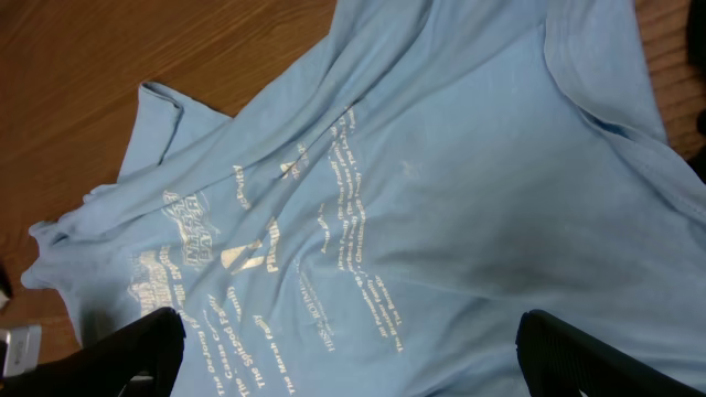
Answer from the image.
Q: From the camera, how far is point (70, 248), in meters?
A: 0.438 m
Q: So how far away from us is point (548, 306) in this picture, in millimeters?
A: 250 mm
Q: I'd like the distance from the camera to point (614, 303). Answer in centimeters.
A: 23.3 cm
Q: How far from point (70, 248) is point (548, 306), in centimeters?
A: 52.1 cm
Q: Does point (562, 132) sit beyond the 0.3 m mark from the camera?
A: no
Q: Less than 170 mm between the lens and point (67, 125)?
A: no
